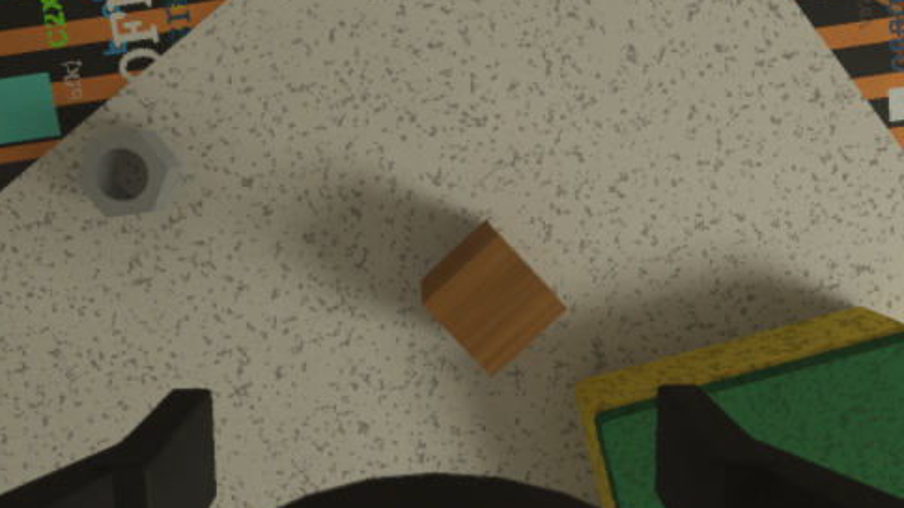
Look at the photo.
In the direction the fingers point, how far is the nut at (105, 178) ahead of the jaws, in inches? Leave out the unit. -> 2.7
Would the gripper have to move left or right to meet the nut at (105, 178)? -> left
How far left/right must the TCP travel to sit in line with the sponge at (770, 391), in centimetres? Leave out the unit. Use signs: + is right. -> 10.3
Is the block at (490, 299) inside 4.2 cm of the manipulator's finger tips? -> No
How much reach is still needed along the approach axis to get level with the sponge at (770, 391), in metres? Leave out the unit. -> 0.051
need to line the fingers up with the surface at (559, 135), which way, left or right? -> right
